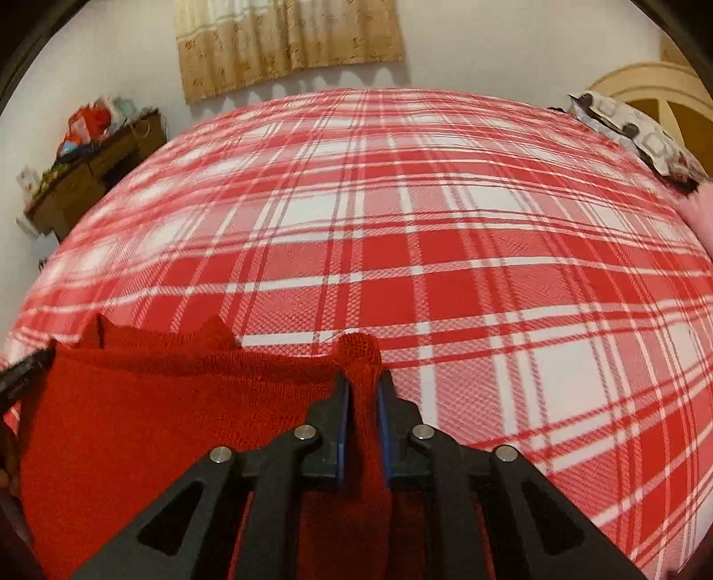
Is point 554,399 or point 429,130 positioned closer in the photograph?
point 554,399

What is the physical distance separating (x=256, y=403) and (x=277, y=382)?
15 millimetres

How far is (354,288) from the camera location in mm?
158

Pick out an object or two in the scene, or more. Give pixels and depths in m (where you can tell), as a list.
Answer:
- cream headboard (660, 85)
- red knit garment (156, 424): 0.108 m
- plaid bed (446, 223): 0.188 m
- patterned pillow (633, 130)

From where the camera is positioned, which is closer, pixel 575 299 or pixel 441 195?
pixel 575 299

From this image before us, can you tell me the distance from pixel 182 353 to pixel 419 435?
0.129 meters

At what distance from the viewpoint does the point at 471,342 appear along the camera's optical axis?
13.0 cm

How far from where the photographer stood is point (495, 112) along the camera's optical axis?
1.514 ft

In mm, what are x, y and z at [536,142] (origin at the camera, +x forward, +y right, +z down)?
(320, 297, -272)

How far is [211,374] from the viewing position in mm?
124

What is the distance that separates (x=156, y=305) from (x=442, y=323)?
19.7 cm

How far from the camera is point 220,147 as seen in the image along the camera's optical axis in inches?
16.44

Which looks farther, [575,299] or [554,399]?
[575,299]

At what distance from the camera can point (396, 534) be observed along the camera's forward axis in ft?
0.259

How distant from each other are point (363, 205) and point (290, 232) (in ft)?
0.207

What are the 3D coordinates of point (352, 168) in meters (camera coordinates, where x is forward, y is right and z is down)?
(0.261, -0.005, -0.145)

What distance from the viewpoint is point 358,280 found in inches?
6.36

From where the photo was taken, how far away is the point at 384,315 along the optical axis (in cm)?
14.5
